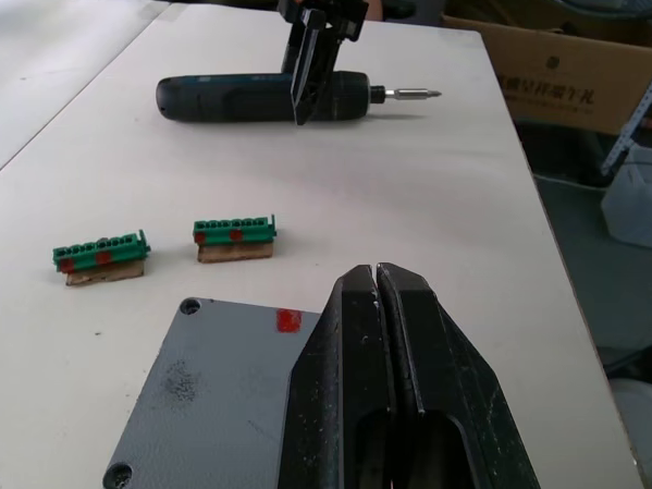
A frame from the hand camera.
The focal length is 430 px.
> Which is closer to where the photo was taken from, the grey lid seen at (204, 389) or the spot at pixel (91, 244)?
the grey lid seen at (204, 389)
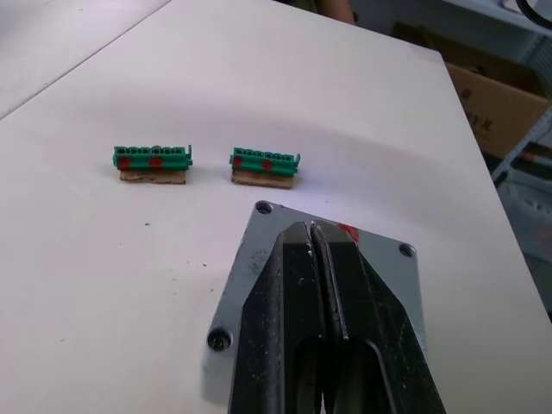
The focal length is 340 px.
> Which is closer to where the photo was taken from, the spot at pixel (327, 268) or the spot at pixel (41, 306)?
the spot at pixel (327, 268)
